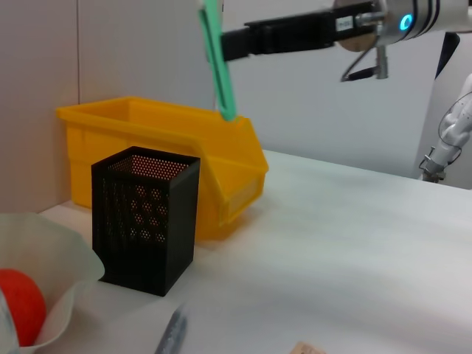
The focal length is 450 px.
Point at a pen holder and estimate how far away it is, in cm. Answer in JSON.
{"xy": [144, 188], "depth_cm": 36.5}
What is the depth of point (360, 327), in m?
0.38
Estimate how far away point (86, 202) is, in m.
0.55
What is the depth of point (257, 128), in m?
0.92
